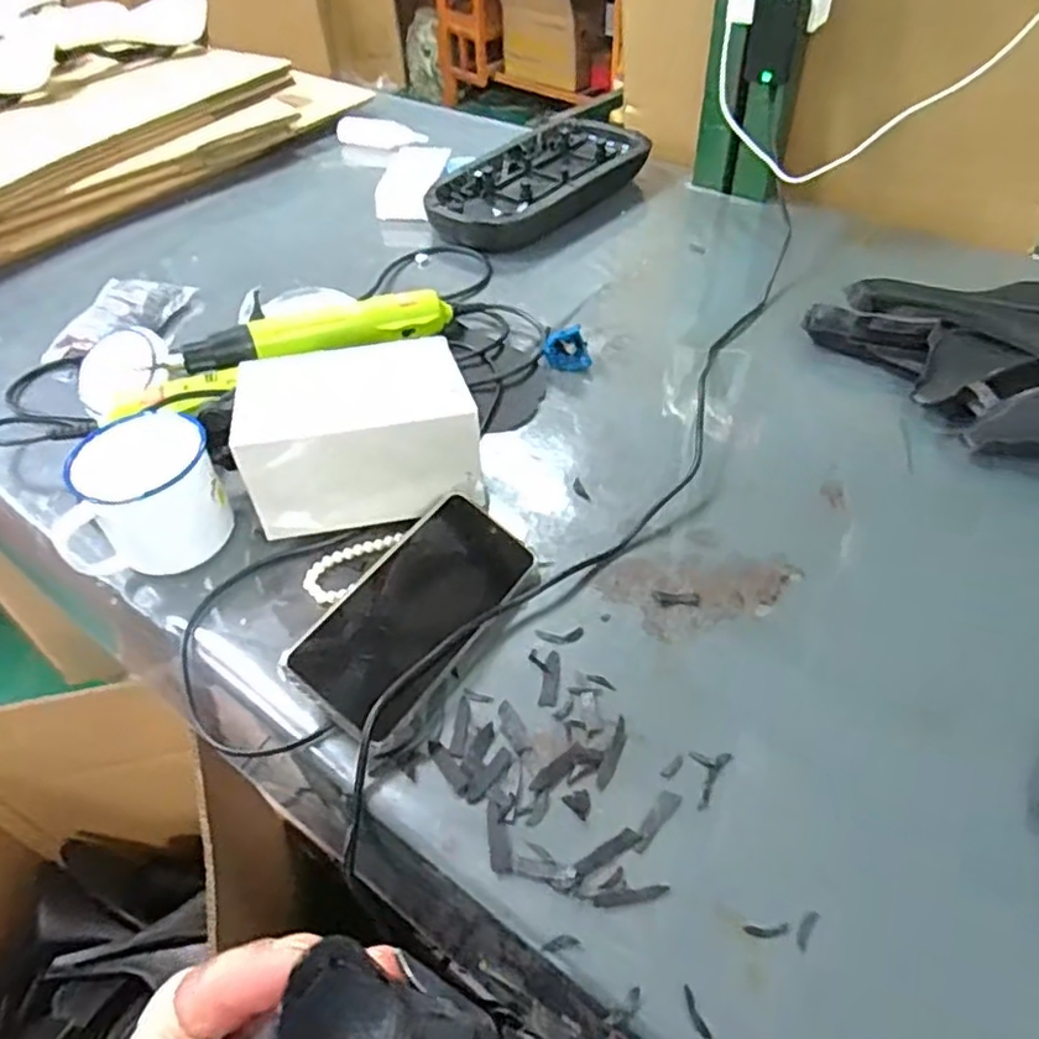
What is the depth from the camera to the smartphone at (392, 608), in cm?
47.0
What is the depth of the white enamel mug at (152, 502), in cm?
51.7
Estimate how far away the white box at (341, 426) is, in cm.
54.3
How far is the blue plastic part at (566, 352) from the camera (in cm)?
66.0
